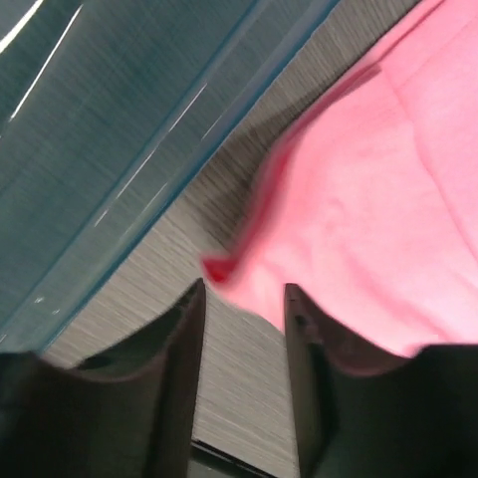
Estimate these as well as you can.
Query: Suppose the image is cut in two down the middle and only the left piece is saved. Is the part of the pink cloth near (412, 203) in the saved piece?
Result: no
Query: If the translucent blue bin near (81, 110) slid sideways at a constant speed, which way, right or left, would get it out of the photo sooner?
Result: left
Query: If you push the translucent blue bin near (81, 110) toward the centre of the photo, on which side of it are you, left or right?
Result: left
